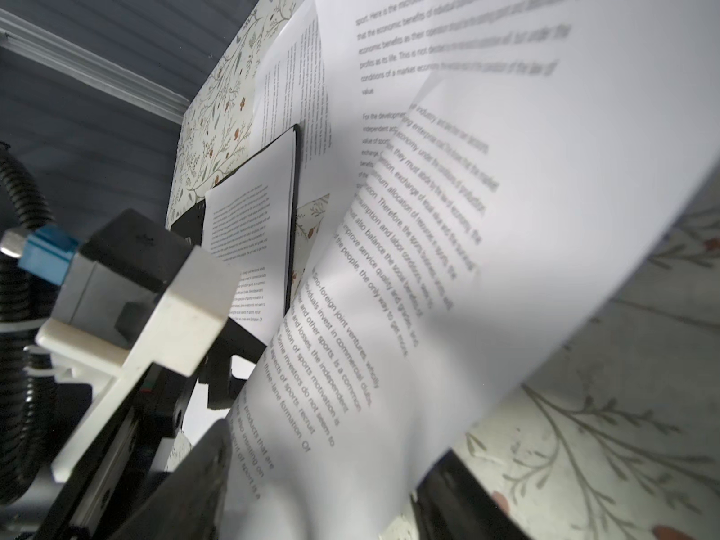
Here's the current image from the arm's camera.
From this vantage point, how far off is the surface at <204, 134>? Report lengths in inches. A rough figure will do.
20 inches.
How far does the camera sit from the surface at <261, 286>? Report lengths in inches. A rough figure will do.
11 inches.
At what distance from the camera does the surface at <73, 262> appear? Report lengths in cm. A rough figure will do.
7 centimeters.
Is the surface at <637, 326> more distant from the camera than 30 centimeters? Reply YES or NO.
NO.
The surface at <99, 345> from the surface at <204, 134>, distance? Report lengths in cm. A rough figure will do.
54 centimeters.
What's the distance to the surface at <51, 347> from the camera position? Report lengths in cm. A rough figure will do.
8 centimeters.
